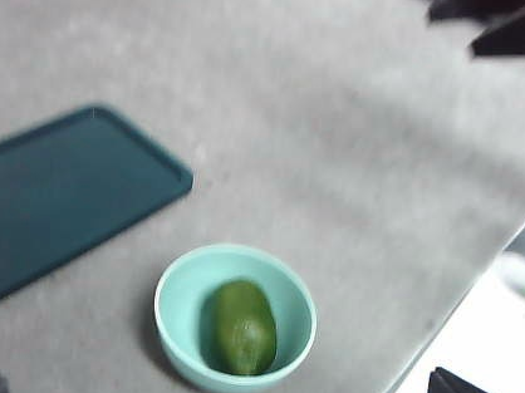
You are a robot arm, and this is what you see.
how much left or right till im lined up with the bowl at (195, 274)
Measure in centimeters. No need to be exact. Don't use digits.
=> Two centimetres to the left
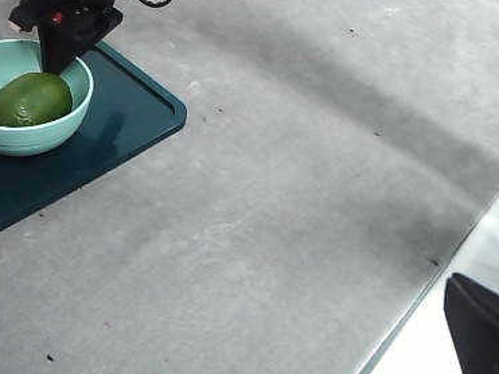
how much left or right till im lined up with the avocado at (38, 98)
Measure in centimeters. No need to be exact. Don't use digits.
=> Sixteen centimetres to the left
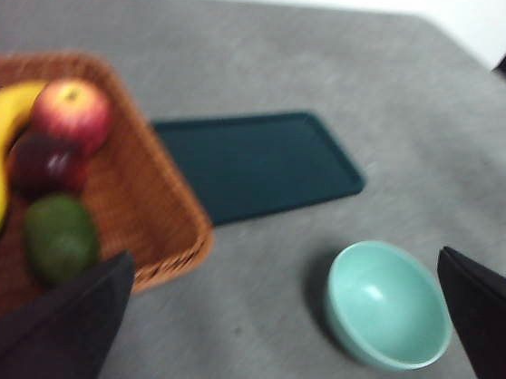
how much left or right till im lined up with the banana at (12, 102)
Measure in centimeters. No need to be exact. Don't use digits.
=> Twenty-seven centimetres to the left
